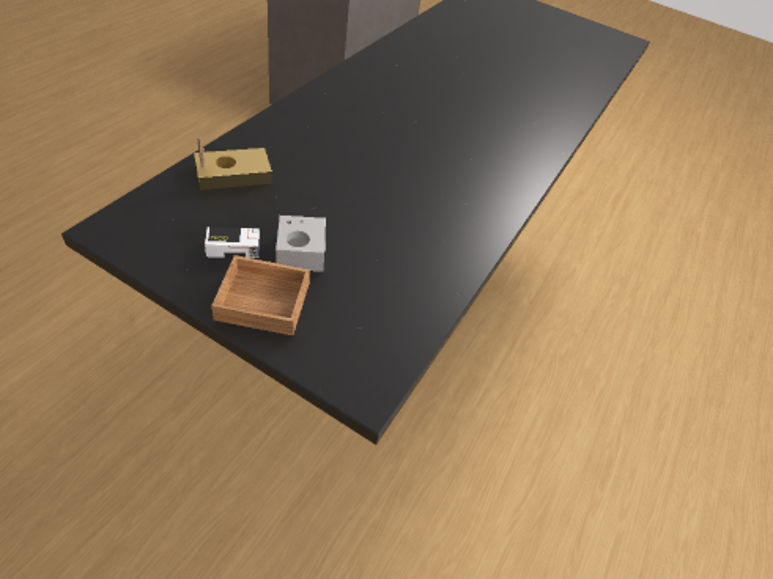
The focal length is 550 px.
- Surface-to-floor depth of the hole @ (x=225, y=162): 2.0 centimetres
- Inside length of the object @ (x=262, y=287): 10.6 centimetres
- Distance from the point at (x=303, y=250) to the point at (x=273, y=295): 8.1 centimetres
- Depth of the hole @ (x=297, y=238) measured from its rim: 1.6 centimetres
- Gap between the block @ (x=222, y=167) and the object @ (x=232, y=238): 12.6 centimetres
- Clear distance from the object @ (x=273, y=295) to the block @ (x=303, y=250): 1.8 centimetres
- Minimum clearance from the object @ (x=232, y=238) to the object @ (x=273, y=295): 2.6 centimetres
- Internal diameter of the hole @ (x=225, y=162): 3.6 centimetres
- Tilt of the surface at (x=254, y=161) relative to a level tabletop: 0°
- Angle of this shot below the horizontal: 48°
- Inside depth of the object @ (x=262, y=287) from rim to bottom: 2.8 centimetres
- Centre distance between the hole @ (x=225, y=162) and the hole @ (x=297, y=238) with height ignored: 24.3 centimetres
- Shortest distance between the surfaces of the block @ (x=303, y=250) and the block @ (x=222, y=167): 13.3 centimetres
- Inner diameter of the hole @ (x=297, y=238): 3.7 centimetres
